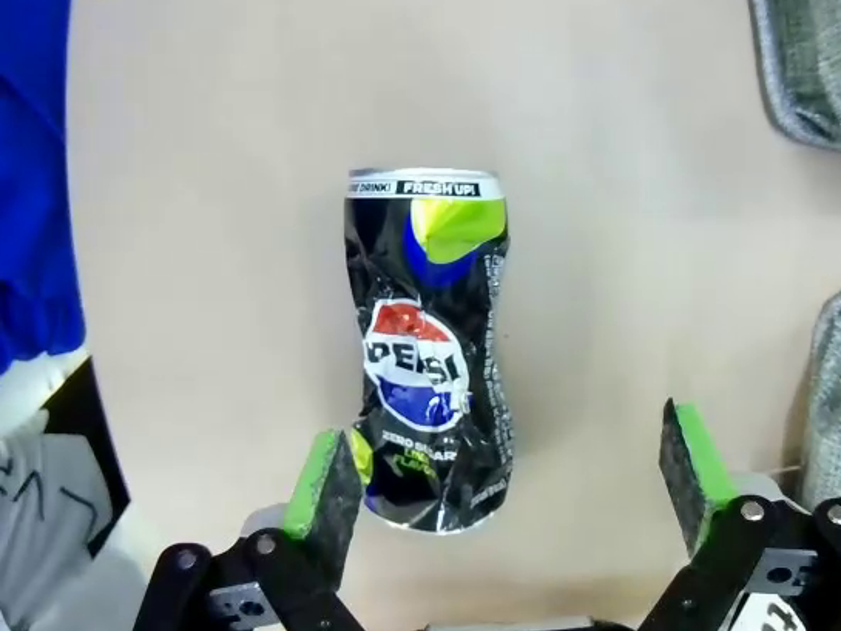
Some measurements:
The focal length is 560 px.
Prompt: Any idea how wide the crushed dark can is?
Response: 1.8in

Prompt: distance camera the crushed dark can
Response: 6.8in

